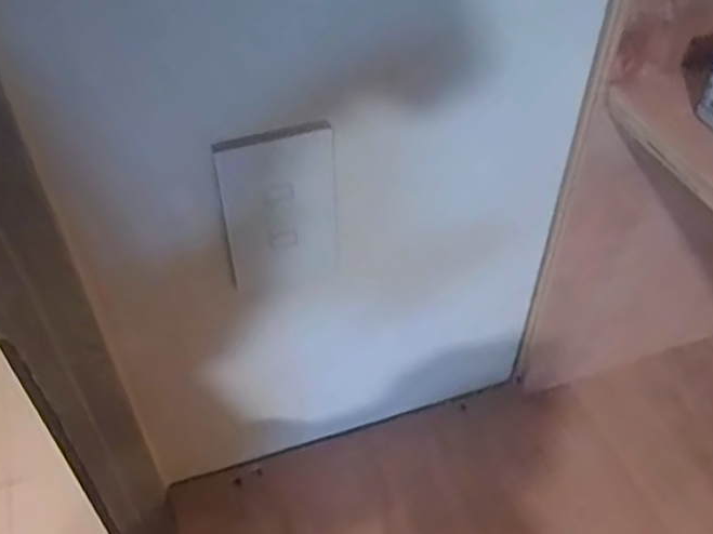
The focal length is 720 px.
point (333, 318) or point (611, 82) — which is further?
point (333, 318)

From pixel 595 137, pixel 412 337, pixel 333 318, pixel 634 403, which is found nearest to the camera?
pixel 595 137

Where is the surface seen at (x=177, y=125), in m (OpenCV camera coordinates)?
(-0.120, -0.095, 0.483)

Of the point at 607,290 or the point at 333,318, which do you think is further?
the point at 607,290

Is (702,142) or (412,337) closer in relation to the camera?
(702,142)

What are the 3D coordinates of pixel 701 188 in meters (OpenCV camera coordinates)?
(0.192, -0.044, 0.407)

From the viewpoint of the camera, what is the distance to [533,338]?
2.189ft

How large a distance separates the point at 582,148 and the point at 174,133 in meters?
0.282

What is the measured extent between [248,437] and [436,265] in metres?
0.233

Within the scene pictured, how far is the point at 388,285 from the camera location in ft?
1.810

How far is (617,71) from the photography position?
45.9 centimetres

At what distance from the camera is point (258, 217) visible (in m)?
0.458

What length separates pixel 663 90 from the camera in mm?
458

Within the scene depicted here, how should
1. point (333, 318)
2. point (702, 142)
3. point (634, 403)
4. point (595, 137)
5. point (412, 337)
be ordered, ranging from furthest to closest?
point (634, 403)
point (412, 337)
point (333, 318)
point (595, 137)
point (702, 142)

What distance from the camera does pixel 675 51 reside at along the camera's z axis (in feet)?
1.537

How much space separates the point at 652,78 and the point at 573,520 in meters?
0.378

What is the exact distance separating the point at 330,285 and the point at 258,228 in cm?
8.4

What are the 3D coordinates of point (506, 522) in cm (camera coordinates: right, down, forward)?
(13.0, 22.1, 62.7)

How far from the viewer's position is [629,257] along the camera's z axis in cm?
61.1

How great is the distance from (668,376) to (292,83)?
502 millimetres

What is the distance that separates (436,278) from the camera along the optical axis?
569mm

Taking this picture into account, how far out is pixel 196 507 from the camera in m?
0.639

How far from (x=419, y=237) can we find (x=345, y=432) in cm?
25.4
